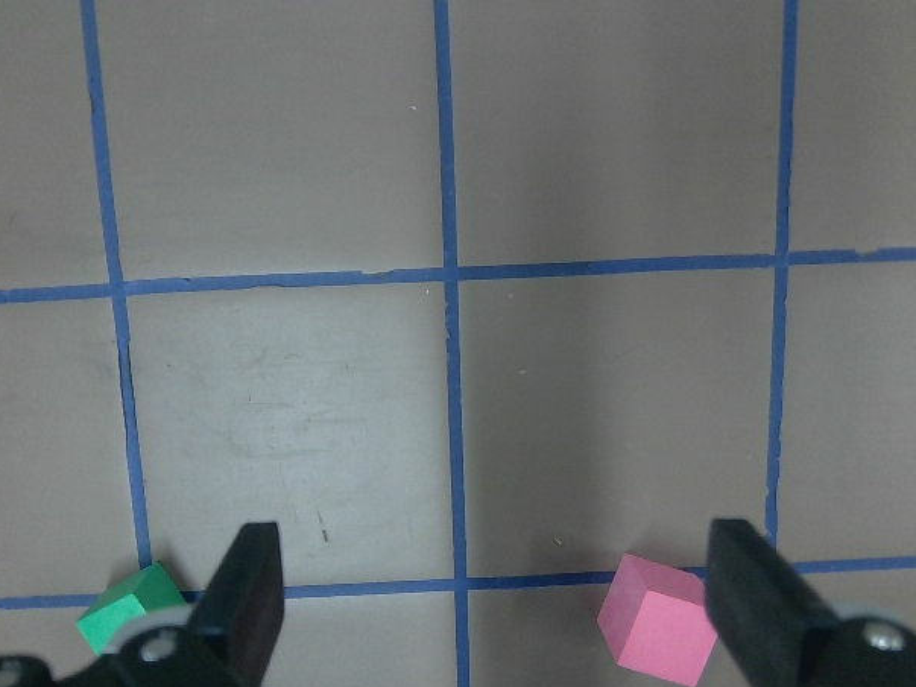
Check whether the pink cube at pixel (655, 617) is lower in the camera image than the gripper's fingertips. Yes.
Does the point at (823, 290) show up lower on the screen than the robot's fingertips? No.
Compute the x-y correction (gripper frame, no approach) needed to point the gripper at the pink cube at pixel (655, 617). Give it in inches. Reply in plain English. The alignment correction needed for the pink cube at pixel (655, 617) in the end effector's frame is 5.0 inches right and 7.9 inches down.
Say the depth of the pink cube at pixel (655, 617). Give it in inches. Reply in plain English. 19.1 inches, roughly.
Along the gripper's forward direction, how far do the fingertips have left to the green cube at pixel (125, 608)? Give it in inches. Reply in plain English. Roughly 11.5 inches ahead of the tips.
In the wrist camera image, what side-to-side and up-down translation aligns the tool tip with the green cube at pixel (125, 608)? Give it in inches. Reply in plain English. 9.3 inches left and 7.7 inches down, then it's aligned.
